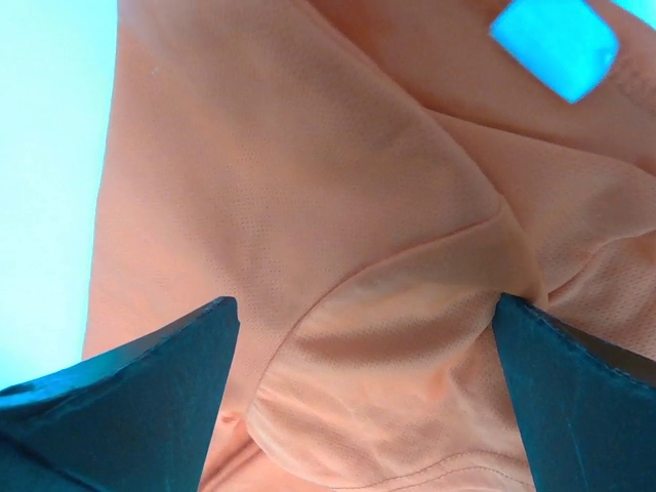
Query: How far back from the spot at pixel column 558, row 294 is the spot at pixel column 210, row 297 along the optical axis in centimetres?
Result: 6.1 cm
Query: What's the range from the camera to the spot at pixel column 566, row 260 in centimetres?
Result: 12.2 cm
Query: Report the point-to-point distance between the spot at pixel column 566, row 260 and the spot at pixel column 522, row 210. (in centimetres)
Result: 1.9 cm
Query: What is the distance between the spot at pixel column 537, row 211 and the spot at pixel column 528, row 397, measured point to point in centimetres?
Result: 5.2 cm
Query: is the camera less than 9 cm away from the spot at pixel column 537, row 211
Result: no
